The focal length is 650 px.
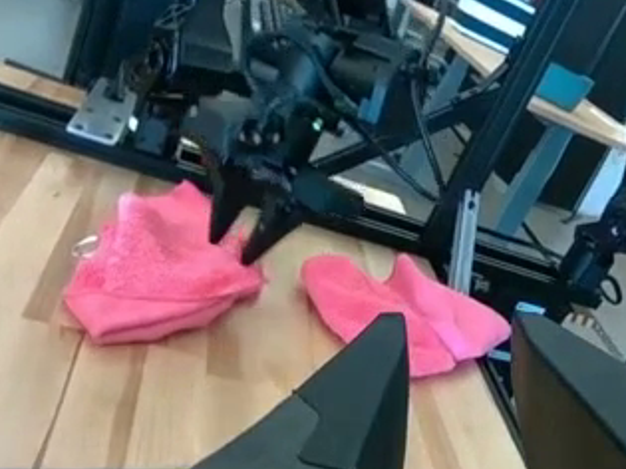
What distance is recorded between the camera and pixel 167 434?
434 millimetres

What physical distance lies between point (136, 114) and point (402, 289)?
1.139 ft

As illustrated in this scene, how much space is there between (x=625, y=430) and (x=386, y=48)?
1.524ft

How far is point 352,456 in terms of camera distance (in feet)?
0.199

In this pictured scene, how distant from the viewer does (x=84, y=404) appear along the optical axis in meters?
0.432

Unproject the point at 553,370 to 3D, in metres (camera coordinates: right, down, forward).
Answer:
(0.031, 0.018, 0.080)

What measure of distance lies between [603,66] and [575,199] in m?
0.736

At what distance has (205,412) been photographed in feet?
1.511

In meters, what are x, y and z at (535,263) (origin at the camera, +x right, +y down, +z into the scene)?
(0.332, 0.043, 0.924)

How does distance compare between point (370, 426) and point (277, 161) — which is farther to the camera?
point (277, 161)

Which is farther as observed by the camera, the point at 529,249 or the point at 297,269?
the point at 529,249

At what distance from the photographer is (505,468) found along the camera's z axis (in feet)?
1.714

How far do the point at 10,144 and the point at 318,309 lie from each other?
1.138ft

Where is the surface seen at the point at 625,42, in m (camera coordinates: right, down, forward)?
(1.685, -1.039, 3.267)

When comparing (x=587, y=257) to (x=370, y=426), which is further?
(x=587, y=257)

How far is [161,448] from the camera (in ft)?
1.391

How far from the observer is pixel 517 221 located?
2.818 m

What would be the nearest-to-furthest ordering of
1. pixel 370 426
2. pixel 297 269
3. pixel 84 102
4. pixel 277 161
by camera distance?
pixel 370 426
pixel 277 161
pixel 297 269
pixel 84 102

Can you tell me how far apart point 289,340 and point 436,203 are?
0.354m

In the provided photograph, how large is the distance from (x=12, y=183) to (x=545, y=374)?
0.616 m

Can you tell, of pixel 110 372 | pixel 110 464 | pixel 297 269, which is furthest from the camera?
pixel 297 269

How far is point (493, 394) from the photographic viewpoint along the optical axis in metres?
0.613

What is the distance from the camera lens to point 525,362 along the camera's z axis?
9.1cm
